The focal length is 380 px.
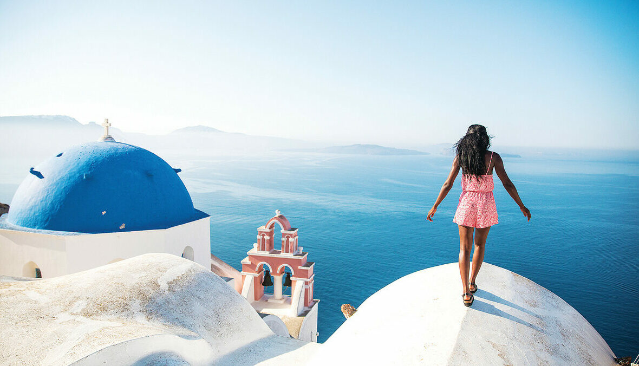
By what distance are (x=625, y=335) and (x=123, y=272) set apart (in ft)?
96.1

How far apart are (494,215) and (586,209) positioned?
226 feet

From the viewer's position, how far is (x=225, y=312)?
223 inches

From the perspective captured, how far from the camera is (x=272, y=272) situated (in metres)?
12.4

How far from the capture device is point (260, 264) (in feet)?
41.2

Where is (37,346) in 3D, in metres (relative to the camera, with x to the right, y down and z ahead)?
(-2.60, 1.50, 3.45)

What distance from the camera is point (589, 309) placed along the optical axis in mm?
26484

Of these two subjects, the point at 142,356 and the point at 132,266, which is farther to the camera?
the point at 132,266

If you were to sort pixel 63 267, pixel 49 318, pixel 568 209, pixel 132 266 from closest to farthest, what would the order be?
pixel 49 318 < pixel 132 266 < pixel 63 267 < pixel 568 209

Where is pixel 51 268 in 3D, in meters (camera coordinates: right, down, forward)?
(-6.12, 1.96, 8.58)

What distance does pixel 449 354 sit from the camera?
3.26 meters

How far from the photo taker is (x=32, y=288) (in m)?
4.69

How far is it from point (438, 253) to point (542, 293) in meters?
34.3

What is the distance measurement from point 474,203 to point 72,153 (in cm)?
972

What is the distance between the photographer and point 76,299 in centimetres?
448

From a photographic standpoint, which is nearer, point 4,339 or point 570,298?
point 4,339

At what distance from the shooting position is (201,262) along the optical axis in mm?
11125

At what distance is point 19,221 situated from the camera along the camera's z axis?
8945 mm

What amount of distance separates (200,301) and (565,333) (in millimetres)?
4572

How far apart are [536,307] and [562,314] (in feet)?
1.20

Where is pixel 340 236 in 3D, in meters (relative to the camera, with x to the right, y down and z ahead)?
(2.42, 6.09, 42.38)

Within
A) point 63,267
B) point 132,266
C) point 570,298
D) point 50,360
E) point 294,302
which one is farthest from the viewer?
point 570,298

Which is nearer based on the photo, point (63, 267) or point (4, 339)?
point (4, 339)
